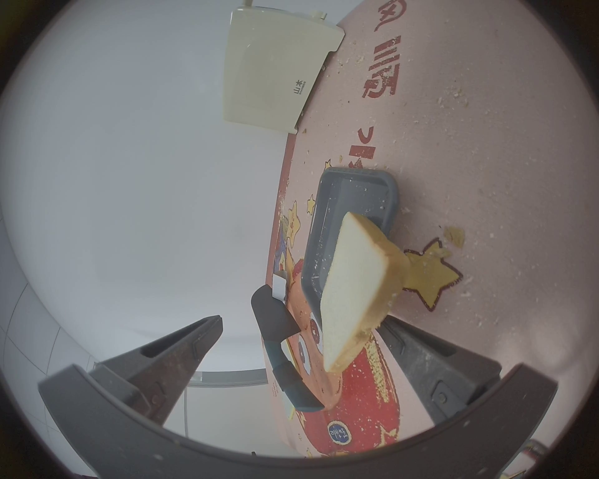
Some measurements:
<question>Estimate depth: the spot near x=359, y=191. (Unit: centimetres) Round it. Don't use digits.</question>
<answer>thirteen centimetres</answer>
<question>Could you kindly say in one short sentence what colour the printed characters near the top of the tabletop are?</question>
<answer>The printed characters are red.</answer>
<question>Please compute the straight-line distance between the spot near x=359, y=191 and the spot at pixel x=378, y=98. (Unit: centimetres) Round it. Don't use digits.</question>
<answer>eight centimetres</answer>
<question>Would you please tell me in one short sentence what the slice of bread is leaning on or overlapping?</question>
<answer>The slice of bread is resting against a dark grey tray.</answer>
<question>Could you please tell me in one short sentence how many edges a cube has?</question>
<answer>A cube has twelve edges.</answer>
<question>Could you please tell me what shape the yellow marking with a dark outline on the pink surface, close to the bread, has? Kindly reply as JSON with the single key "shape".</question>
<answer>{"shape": "star"}</answer>
<question>How much distance separates the camera from the bread near x=359, y=286 in centimetres? Round it. Don't use digits.</question>
<answer>eight centimetres</answer>
<question>Tell me which of the spot at pixel x=366, y=116 and the spot at pixel x=276, y=348 is more distant from the lens.</question>
<answer>the spot at pixel x=276, y=348</answer>
